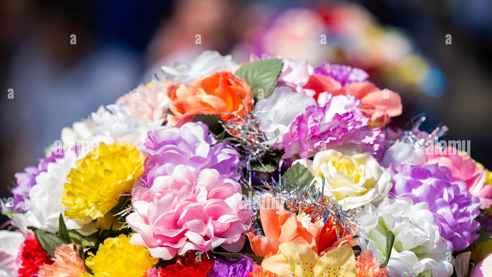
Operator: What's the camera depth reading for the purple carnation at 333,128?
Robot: roughly 618 mm
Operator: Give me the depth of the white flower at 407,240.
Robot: roughly 581 mm
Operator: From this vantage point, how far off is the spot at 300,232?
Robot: roughly 575 mm
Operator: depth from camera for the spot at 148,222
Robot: roughly 578 mm
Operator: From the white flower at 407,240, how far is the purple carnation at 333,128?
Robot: roughly 105 mm
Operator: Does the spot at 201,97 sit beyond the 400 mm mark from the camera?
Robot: yes
